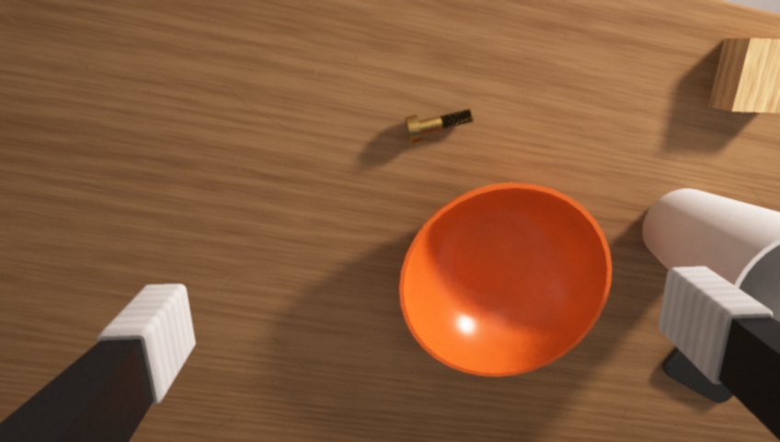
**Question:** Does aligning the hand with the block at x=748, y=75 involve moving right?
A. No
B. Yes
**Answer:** B

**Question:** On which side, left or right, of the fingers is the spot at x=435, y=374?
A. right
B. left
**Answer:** A

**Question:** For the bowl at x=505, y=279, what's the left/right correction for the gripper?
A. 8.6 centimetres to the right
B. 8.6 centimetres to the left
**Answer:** A

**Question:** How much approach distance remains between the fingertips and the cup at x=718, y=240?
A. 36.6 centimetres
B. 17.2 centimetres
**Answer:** B

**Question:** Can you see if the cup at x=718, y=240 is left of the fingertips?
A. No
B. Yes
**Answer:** A

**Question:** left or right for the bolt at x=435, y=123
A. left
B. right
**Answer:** B

